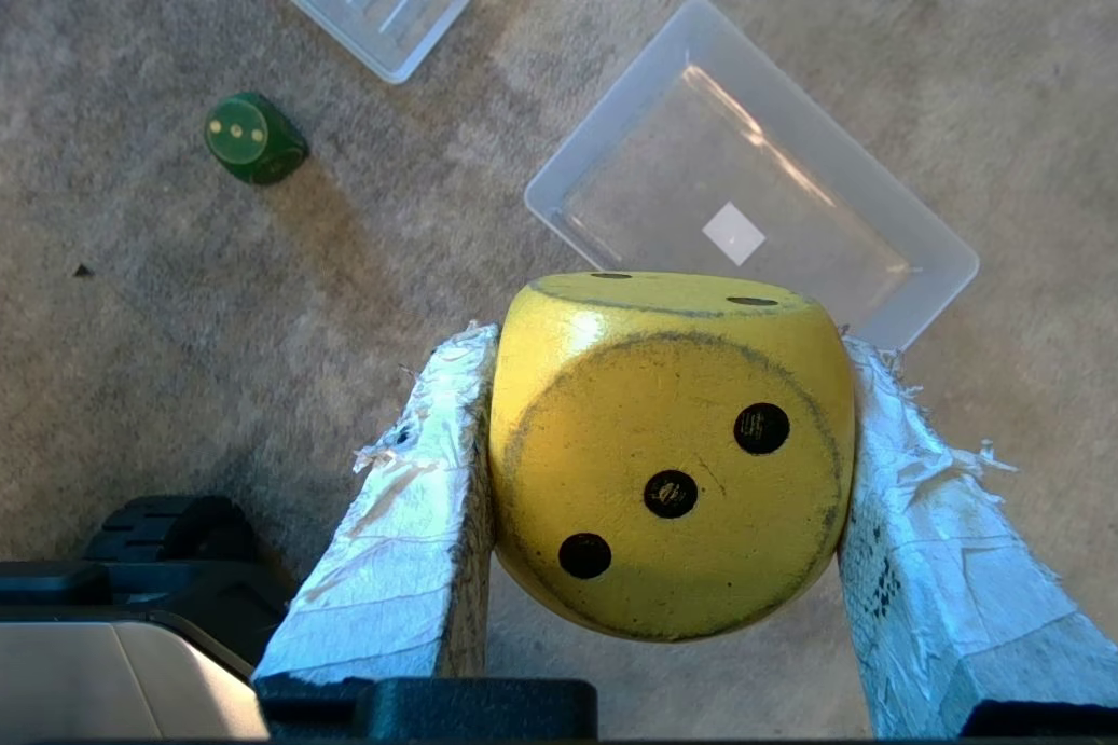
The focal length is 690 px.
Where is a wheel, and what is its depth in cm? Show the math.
Location: (167, 526)
Edges: (100, 528), (251, 529)
Span in the image = sqrt((251 - 100)^2 + (529 - 528)^2) = 151 px
Actual span: about 10.5 cm
Depth = focal length * actual span / span in the image = 690 * 10.5 / 151 = 48.0 cm
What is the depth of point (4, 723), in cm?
32.8
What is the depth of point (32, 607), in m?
0.336
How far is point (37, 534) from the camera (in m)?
0.576
